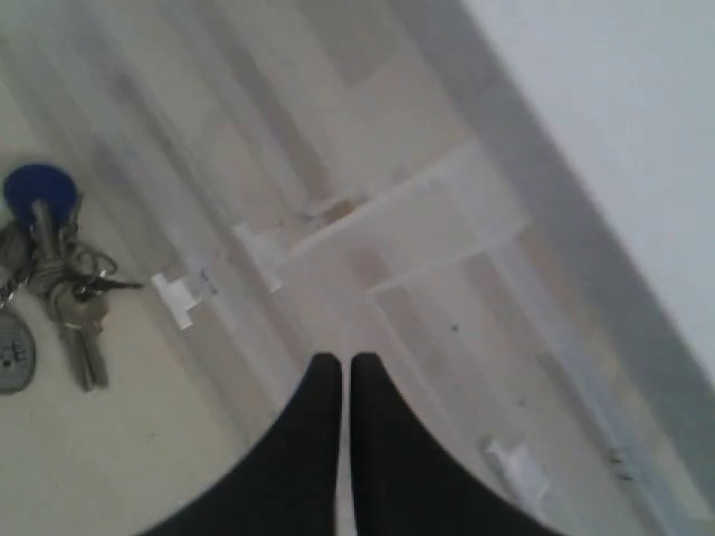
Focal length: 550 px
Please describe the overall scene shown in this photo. A bunch of keys with a round blue tag lies on a pale surface at the left. Beside it is a whitish, translucent structure with long straight edges running diagonally across the view, and a plain white panel fills the upper right. Dark gripper fingers reach in from the bottom edge.
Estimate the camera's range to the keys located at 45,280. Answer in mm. About 254 mm
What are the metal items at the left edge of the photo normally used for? They are keys, which are normally used for opening and closing locks.
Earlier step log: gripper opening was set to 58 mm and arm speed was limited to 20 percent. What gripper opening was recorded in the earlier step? The gripper opening was recorded as 58 mm.
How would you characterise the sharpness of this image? Soft and somewhat blurry.
